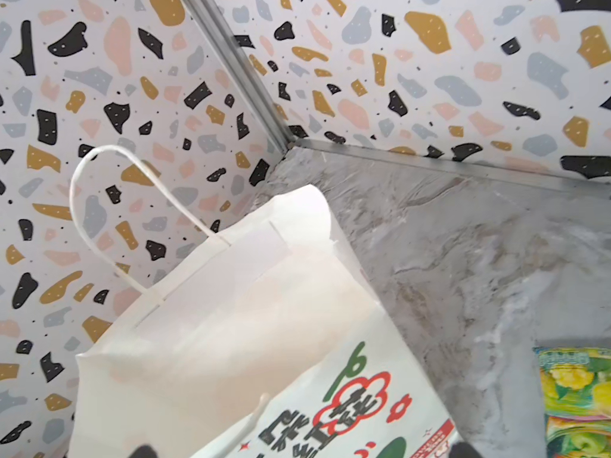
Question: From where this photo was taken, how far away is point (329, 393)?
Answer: 22 centimetres

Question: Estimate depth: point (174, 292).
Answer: 32 centimetres

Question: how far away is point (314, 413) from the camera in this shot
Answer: 22 centimetres

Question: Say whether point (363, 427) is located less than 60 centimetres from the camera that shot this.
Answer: Yes

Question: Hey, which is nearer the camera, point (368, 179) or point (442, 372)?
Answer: Point (442, 372)

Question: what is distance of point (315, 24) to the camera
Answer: 57 centimetres

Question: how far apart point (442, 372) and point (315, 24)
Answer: 46 centimetres

